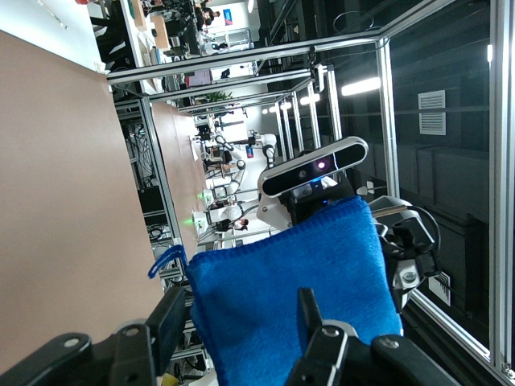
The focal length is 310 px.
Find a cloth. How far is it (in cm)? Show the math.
Location: (245, 285)
Edge pixels: (199, 334), (384, 265)
Span in the image = sqrt((384 - 199)^2 + (334 - 265)^2) = 197 px
Real span ≈ 10.9 cm
Distance = focal length * real span / span in the image = 310 * 10.9 / 197 = 17.2 cm
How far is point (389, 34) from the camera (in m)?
1.199
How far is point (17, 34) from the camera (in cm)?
72.6
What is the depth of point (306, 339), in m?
0.124
